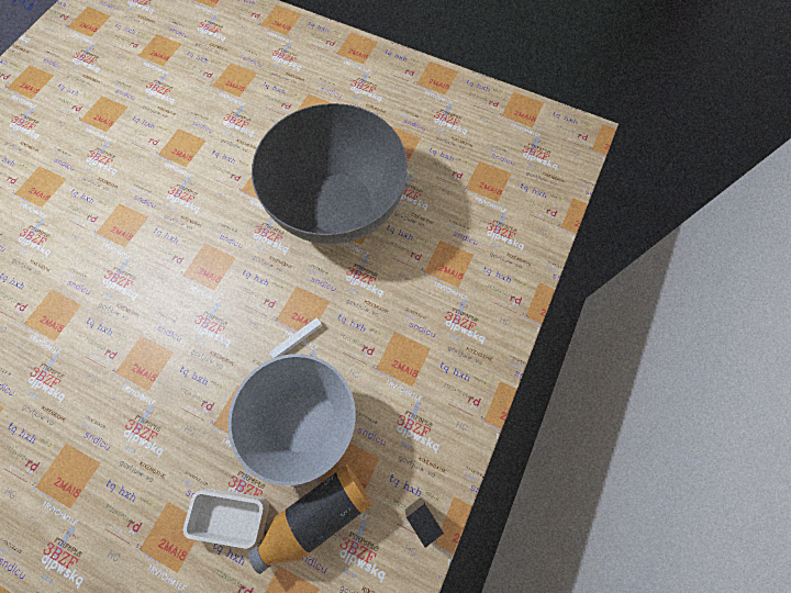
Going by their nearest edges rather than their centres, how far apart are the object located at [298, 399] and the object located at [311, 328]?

~4.6 centimetres

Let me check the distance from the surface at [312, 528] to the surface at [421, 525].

~13.4 centimetres

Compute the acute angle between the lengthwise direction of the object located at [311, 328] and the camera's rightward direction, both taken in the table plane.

~38°

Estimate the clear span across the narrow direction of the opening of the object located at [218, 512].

~4.9 centimetres

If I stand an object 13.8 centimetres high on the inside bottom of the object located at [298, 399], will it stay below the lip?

nope

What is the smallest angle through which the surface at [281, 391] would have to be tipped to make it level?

~65°

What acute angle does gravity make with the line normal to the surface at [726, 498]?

~90°

